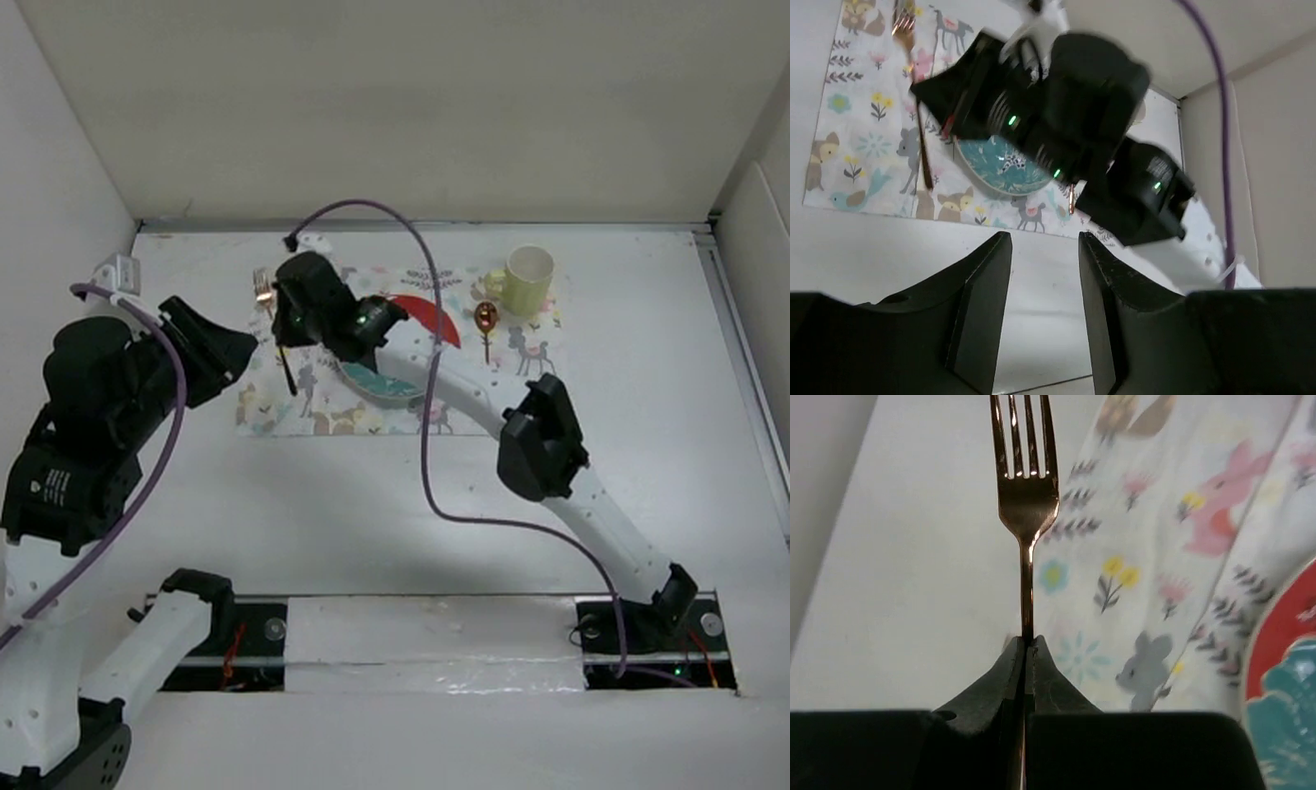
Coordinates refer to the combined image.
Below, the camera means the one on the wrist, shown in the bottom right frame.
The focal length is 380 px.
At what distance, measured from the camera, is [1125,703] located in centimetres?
26.0

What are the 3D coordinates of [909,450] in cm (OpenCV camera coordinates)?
(-14.2, -14.0, 36.6)

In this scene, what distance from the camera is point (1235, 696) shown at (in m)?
0.233

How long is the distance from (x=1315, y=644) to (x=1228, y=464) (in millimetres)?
123

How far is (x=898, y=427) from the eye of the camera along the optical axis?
37.5 centimetres

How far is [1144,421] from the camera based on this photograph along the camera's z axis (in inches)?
10.73

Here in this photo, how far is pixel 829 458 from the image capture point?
40.0cm

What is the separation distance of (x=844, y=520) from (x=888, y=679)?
0.593ft

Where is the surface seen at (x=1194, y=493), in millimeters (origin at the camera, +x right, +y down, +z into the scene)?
(95, -67, 254)

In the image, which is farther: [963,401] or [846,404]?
[846,404]

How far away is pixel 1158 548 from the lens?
261mm

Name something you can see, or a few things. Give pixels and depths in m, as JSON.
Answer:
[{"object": "copper fork", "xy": [1025, 481], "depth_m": 0.145}, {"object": "deer-print placemat", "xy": [1154, 557], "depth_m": 0.261}]

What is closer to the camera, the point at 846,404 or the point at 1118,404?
the point at 1118,404

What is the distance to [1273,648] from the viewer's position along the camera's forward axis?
212 mm

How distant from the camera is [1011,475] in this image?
5.98 inches

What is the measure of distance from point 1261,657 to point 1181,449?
0.479 ft

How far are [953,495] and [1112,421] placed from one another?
0.500 ft
